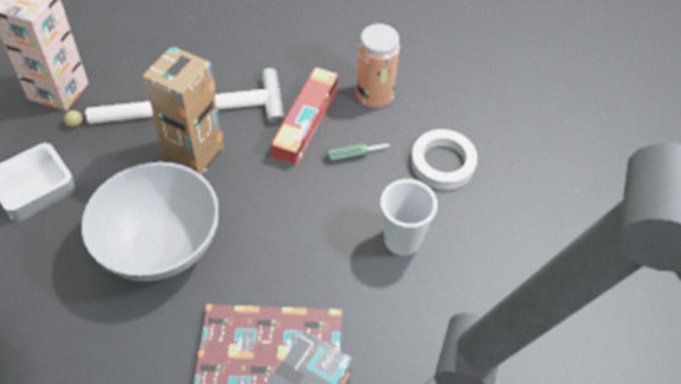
what depth is the hammer at <224, 102> at
Measure in cm. Answer: 133.1 centimetres
Depth to the book at <253, 346>, please. Measure in cm. Answer: 109.6 centimetres
Find the depth of the cup at <407, 210>. Measure in cm. Answer: 119.4 centimetres
Check whether the distance from the camera to the surface at <256, 367> exceeds 50 centimetres. (yes/no) Answer: yes
which is nearer, the surface at <462, 149> or the surface at <599, 257> Answer: the surface at <599, 257>
